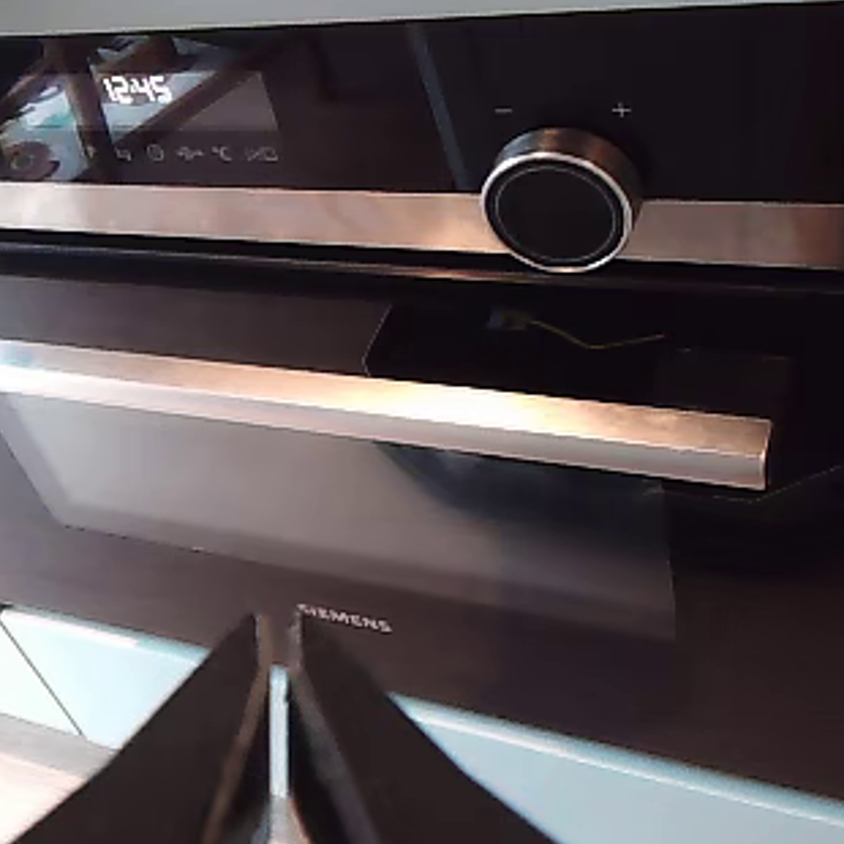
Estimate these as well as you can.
the knob at x=562, y=189 how wide
Give it in inches. 1.7
How far is the knob at x=562, y=189 from where the picture was taken in inches? 14.0
